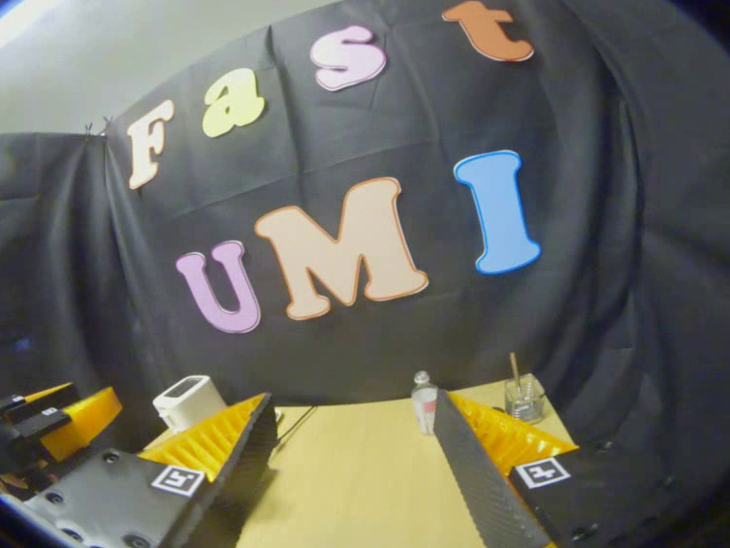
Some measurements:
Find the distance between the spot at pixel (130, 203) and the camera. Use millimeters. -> Maybe 828 mm.
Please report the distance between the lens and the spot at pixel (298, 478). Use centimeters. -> Maybe 54.6 cm.
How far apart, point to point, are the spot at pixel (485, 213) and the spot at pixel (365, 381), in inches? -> About 22.6 in, straight-line.
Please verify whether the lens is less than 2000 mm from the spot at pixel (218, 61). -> Yes.
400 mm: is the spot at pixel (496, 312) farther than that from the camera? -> Yes.
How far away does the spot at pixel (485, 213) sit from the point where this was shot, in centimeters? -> It's about 62.0 cm away.
